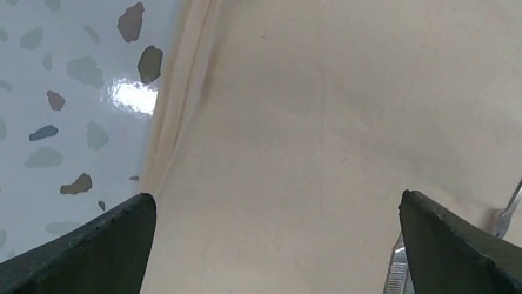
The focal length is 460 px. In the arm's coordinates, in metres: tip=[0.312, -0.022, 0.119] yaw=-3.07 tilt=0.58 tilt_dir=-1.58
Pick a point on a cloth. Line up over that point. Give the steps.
Cloth: at (430, 15)
Where the gripper would land: (275, 117)
Offset right in the image ≈ 0.081 m
Offset up in the image ≈ 0.054 m
Image right, in the arm's axes = (cos(yaw), sin(yaw)) = (cos(-3.07), sin(-3.07)) = (-0.997, -0.072)
Image up, in the arm's axes = (-sin(yaw), cos(yaw)) = (0.072, -0.997)
Move = offset right × image right + offset up × image up = 0.081 × (-0.997, -0.072) + 0.054 × (0.072, -0.997) = (-0.077, -0.060) m
Goal = tip + move = (0.312, -0.022) + (-0.077, -0.060) = (0.235, -0.082) m
Distance to move = √((-0.077)² + (-0.060)²) = 0.098 m
Lined up to begin with (within 0.02 m)? 0.098 ≥ 0.02, so no
